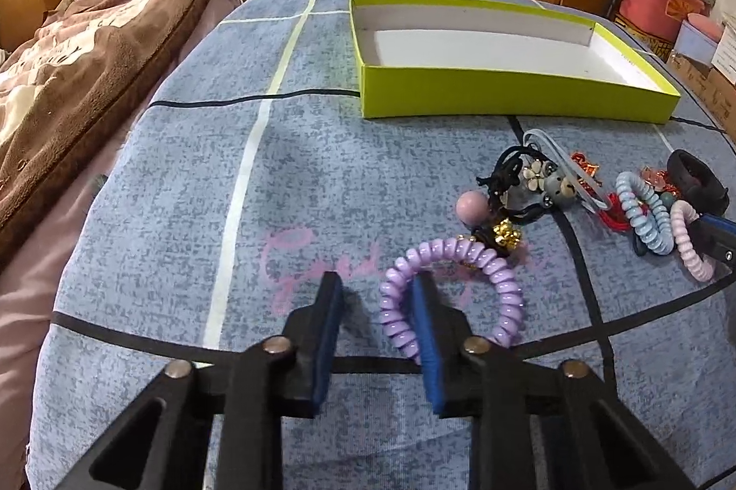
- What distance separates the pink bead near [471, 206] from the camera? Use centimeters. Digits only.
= 13.9
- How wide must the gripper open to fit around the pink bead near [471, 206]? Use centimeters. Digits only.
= 1.5
